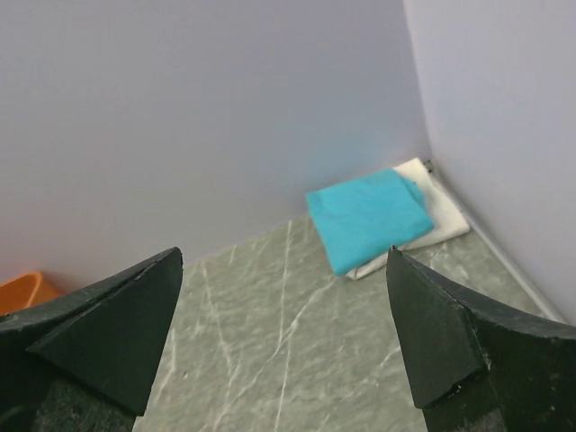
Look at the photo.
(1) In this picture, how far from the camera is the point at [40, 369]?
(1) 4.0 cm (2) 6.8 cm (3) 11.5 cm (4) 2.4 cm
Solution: (2)
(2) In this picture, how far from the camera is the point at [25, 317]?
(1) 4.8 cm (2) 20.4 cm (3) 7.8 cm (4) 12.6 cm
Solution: (3)
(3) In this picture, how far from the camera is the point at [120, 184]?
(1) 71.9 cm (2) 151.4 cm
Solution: (1)
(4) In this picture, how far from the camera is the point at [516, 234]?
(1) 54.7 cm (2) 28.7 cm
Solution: (1)
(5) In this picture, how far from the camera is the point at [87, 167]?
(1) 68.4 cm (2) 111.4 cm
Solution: (1)
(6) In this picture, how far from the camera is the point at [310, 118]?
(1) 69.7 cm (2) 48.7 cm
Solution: (1)
